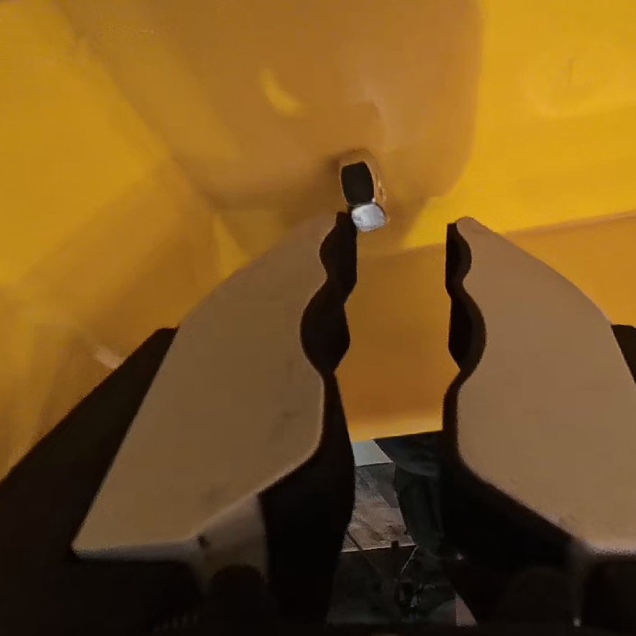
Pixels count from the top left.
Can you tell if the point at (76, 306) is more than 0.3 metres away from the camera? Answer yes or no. No
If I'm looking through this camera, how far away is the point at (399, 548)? 329.6 centimetres
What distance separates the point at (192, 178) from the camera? 14.7 centimetres
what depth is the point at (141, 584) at 6.7 centimetres
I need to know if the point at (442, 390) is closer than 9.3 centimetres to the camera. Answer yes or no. No
